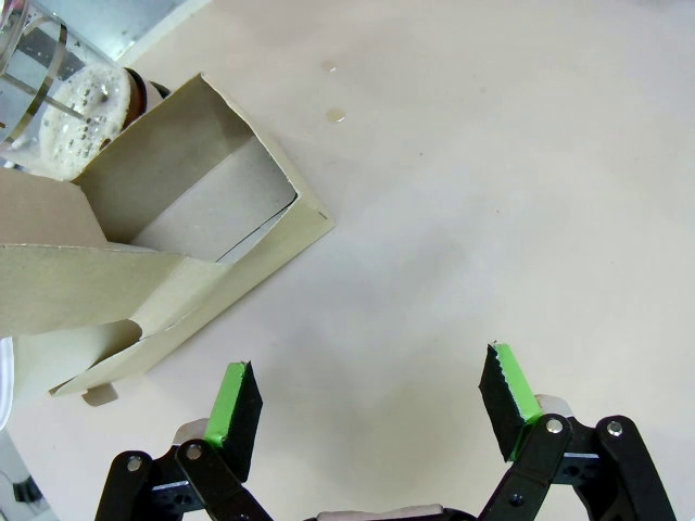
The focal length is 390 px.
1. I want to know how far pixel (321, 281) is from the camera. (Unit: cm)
24.5
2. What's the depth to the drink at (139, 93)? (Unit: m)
0.219
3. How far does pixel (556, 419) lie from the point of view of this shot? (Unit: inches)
3.5
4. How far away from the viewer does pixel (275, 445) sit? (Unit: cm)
24.3
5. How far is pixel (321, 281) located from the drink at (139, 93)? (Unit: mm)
176
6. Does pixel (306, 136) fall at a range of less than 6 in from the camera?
No
